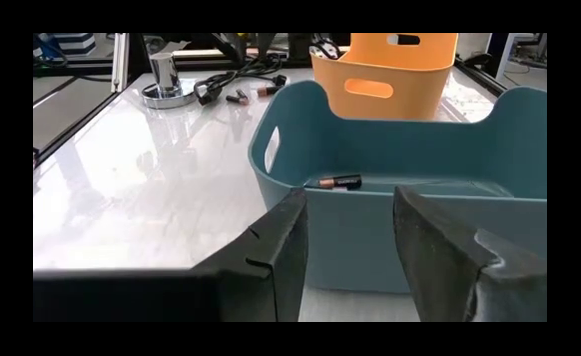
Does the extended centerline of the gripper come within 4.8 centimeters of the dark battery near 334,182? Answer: no
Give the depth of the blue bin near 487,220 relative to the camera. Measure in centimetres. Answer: approximately 18.5 centimeters
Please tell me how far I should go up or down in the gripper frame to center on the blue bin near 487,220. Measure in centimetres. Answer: 4.6 centimeters down
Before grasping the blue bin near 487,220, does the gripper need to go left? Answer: no
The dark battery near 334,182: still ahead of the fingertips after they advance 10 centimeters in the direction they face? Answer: yes
